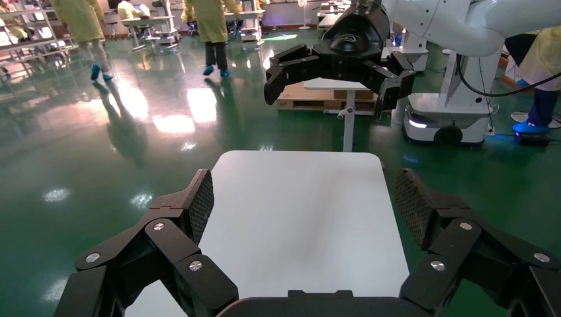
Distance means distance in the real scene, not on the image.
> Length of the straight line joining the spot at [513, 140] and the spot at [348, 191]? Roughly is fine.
2.0m
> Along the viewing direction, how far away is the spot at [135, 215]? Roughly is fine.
1.7m
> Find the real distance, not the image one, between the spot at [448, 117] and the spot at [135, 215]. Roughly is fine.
2.1m
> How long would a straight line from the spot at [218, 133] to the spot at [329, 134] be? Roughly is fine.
0.9m
